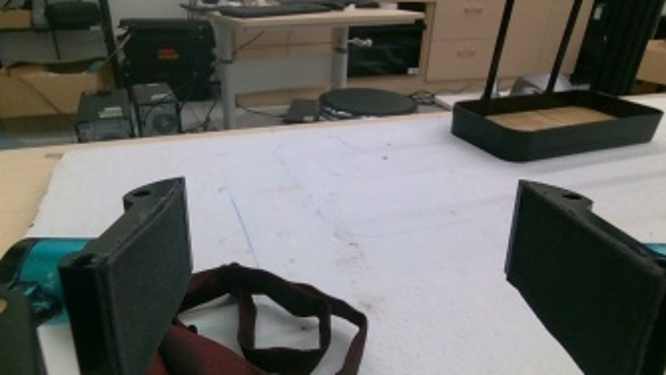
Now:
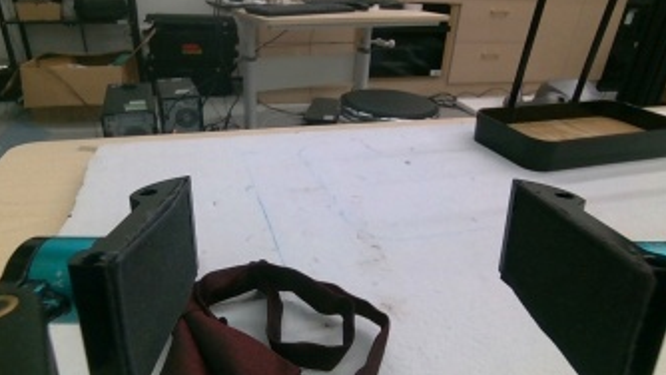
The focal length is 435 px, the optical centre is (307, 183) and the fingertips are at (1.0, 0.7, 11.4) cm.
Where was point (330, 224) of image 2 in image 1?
[306, 223]
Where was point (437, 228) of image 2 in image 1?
[416, 223]
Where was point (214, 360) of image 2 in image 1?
[180, 371]
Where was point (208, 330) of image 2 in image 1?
[174, 339]
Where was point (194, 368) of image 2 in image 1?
out of view
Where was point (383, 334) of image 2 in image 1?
[362, 334]
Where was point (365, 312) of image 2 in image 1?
[342, 312]
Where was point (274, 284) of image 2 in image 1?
[246, 287]
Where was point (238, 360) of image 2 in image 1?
[205, 370]
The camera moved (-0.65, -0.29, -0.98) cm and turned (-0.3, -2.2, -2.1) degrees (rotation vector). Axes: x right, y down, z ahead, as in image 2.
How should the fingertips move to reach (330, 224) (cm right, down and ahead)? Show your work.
Same point in image 1: (306, 223)
Lens distortion: small
With the camera's turn undone = (306, 223) rotated by (0.3, 2.2, 2.1) degrees = (321, 221)
Disparity in x = 321 - 330 = -9 px, too small to triangulate
Depth by eye: about 29.9 cm
Right of the camera = (x - centre x) * depth / focal length = (330 - 307) * 29.9 / 435 = 1.6 cm
Down from the camera = (y - centre y) * depth / focal length = (224 - 183) * 29.9 / 435 = 2.8 cm
From the fingertips = (right, down, depth) - fingertips = (1.6, 2.8, 29.9) - (1.0, 0.7, 11.4) = (0.6, 2.1, 18.5) cm
Between the fingers? no
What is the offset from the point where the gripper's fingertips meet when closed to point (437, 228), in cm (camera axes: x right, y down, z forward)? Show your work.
Same point in image 1: (416, 223)
Lens distortion: small
With the camera's turn undone = (416, 223) rotated by (0.3, 2.2, 2.1) degrees = (432, 225)
Disparity in x = 432 - 437 = -5 px, too small to triangulate
Depth by eye: about 29.8 cm
Right of the camera = (x - centre x) * depth / focal length = (437 - 307) * 29.8 / 435 = 8.9 cm
Down from the camera = (y - centre y) * depth / focal length = (228 - 183) * 29.8 / 435 = 3.1 cm
From the fingertips = (right, down, depth) - fingertips = (8.9, 3.1, 29.8) - (1.0, 0.7, 11.4) = (7.9, 2.4, 18.4) cm
Between the fingers? no
